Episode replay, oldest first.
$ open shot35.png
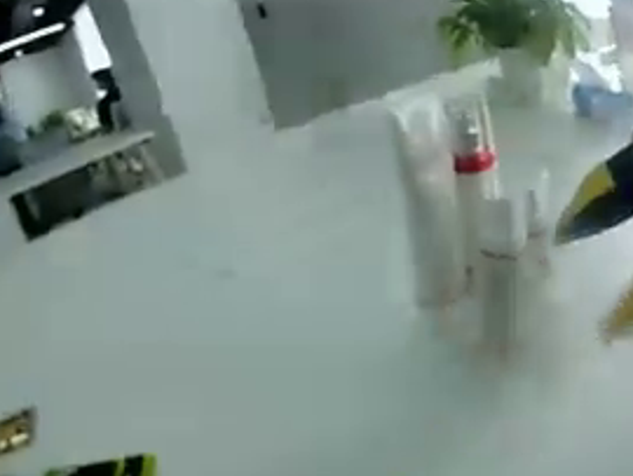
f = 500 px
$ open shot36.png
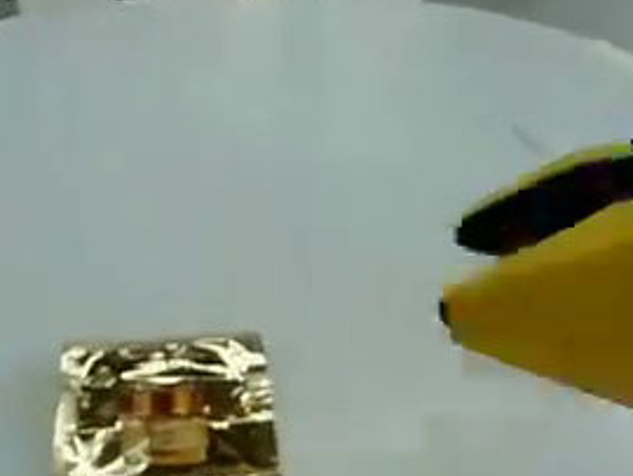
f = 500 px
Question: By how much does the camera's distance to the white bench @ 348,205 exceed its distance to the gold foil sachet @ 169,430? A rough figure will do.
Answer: Looks like 11 centimeters.

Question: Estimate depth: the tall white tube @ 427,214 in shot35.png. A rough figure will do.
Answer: It's 33 centimeters away.

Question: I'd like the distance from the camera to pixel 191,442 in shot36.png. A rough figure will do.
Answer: Approximately 13 centimeters.

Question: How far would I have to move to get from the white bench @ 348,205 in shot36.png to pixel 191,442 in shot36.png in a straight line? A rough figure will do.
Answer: Roughly 14 centimeters.

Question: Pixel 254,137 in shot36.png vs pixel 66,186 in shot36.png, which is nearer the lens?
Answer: I'd say pixel 66,186 in shot36.png.

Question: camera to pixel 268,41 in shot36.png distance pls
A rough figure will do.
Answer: That's 47 centimeters.

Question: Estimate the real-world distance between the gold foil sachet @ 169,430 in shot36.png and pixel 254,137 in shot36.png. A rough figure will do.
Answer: I'd say 19 centimeters.

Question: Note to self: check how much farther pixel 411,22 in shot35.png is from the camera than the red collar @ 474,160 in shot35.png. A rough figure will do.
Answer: That's about 219 centimeters.

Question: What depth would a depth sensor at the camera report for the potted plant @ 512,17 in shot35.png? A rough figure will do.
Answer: Roughly 97 centimeters from the viewpoint.

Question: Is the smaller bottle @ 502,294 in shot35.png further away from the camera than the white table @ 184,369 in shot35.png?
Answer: No

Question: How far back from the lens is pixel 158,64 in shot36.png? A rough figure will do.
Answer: Approximately 38 centimeters.

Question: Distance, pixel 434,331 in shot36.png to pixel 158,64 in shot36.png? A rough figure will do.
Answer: 32 centimeters or so.

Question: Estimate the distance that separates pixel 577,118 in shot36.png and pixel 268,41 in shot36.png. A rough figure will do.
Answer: roughly 31 centimeters

